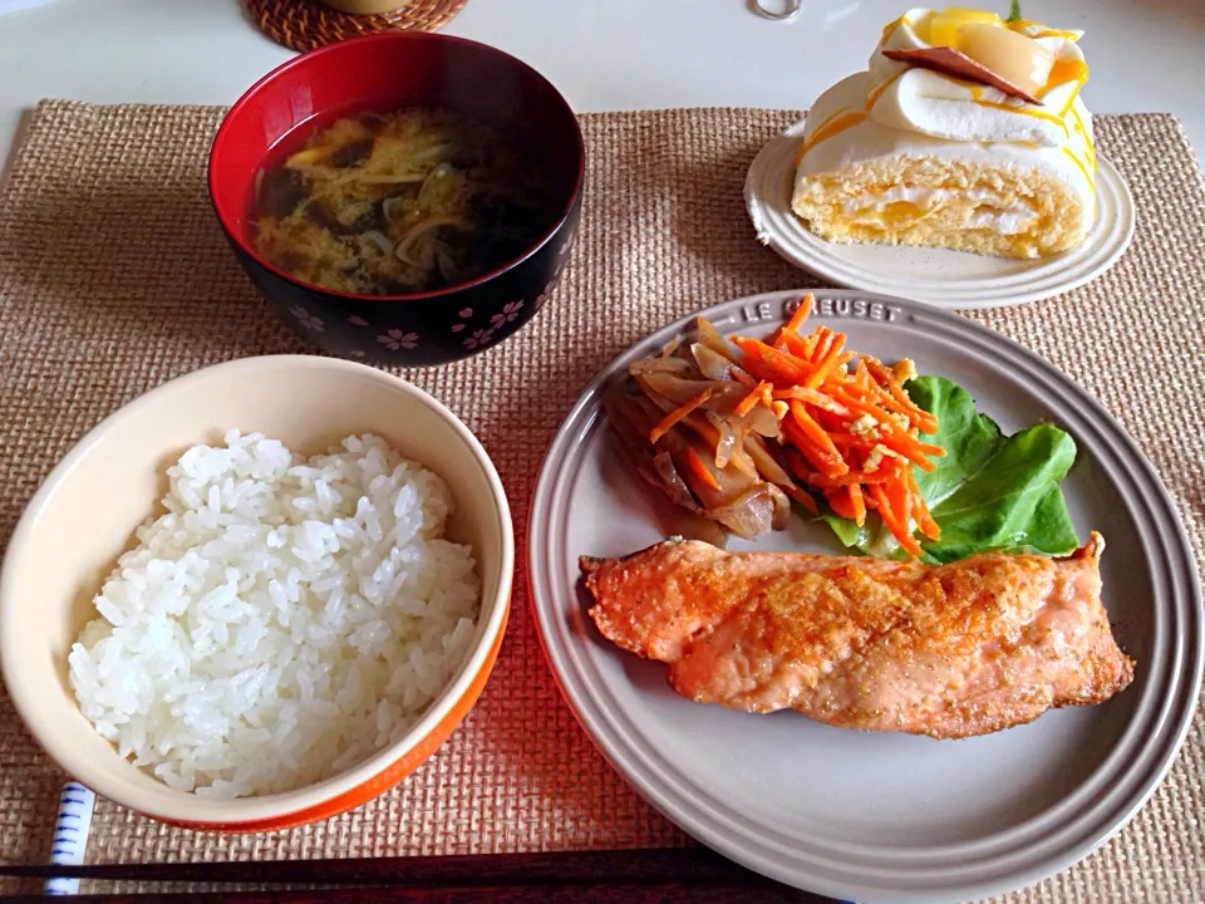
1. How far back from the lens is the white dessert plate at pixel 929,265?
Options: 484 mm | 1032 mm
484 mm
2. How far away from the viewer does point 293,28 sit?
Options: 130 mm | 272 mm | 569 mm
569 mm
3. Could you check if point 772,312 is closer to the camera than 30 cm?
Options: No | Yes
No
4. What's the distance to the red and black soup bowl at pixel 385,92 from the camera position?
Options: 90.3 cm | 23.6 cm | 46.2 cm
46.2 cm
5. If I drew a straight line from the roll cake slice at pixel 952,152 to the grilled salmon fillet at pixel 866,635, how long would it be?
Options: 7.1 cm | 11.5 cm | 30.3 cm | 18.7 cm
18.7 cm
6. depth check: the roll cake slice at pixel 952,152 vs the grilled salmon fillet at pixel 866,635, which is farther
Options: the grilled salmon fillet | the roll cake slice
the roll cake slice
